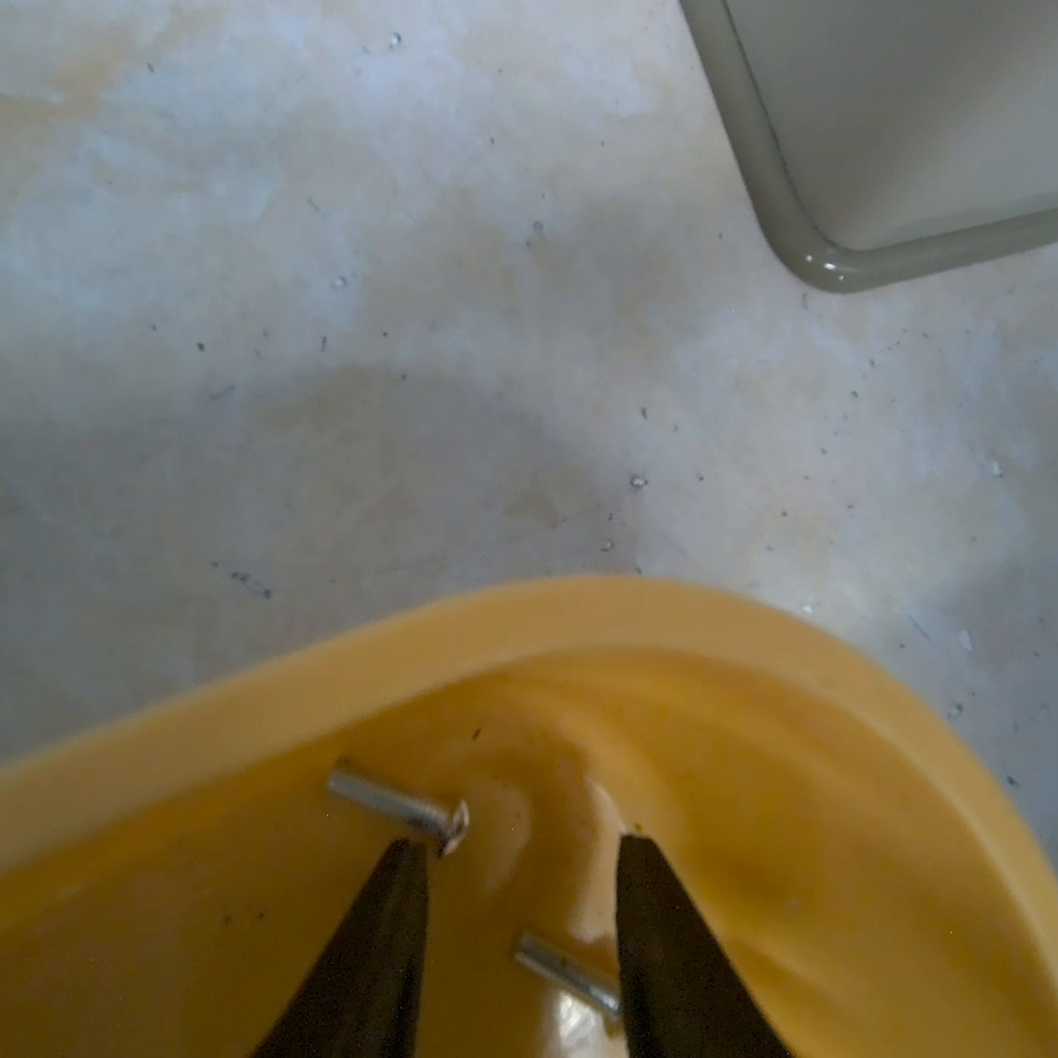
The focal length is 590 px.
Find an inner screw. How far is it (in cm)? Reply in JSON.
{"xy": [566, 976], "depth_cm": 9.9}
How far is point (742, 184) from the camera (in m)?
0.140
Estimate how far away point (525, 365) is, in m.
0.119
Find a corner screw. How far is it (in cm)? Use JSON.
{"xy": [394, 813], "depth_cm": 9.7}
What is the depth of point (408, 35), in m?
0.124
